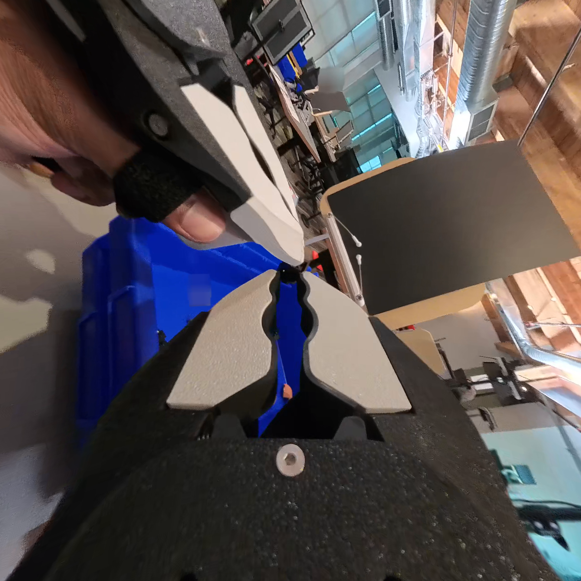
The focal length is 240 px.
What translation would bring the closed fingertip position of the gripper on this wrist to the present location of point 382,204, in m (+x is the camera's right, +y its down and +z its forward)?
(0.196, -0.175, 0.374)

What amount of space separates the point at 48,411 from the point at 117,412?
7.43 inches

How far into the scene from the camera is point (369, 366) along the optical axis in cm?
7.5

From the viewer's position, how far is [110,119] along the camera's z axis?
83mm

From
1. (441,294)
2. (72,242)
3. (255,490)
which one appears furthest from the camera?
(441,294)

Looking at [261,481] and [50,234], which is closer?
[261,481]

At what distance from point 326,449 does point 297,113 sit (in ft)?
9.672

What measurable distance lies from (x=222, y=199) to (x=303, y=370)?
7.5 cm

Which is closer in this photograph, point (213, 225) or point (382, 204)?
point (213, 225)

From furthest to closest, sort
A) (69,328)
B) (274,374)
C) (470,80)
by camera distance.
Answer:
(470,80) > (69,328) > (274,374)

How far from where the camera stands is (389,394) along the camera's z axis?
67 millimetres

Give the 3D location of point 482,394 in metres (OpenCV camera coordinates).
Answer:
(3.649, 1.970, 4.633)

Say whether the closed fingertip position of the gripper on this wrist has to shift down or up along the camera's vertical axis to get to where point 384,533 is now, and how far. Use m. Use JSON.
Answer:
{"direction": "down", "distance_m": 0.049}

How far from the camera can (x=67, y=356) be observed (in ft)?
0.656

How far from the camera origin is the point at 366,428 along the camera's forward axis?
0.062 m

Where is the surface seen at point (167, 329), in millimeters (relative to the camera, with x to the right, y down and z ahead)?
(-118, 37, 233)

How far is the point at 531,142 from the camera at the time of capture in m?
3.519

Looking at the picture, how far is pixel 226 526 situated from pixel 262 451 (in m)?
0.013

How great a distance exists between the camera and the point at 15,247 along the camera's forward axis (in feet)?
0.644

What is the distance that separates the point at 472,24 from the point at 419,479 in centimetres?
429.4

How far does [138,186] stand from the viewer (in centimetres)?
9.2

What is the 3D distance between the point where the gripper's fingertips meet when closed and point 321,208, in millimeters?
450

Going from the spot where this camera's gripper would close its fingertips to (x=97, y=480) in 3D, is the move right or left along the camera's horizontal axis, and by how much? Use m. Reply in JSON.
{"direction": "left", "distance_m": 0.039}

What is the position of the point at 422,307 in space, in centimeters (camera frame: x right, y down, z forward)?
(25.2, 3.3, 46.5)

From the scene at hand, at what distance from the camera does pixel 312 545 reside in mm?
40

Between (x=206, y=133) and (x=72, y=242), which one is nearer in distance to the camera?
(x=206, y=133)

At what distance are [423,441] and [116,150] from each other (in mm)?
129
